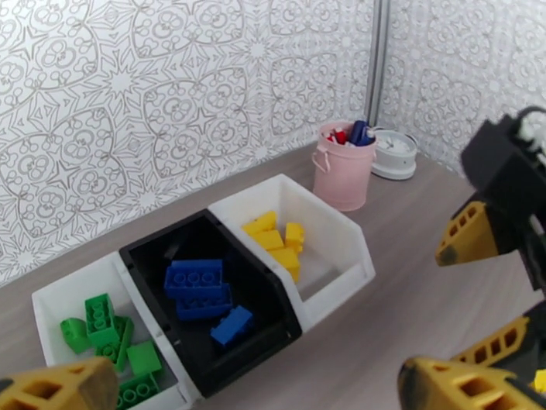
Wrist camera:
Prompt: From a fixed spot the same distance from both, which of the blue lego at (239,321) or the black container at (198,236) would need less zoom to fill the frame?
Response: the black container

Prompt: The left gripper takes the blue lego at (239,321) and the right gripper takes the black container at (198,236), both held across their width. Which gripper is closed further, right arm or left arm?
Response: left arm

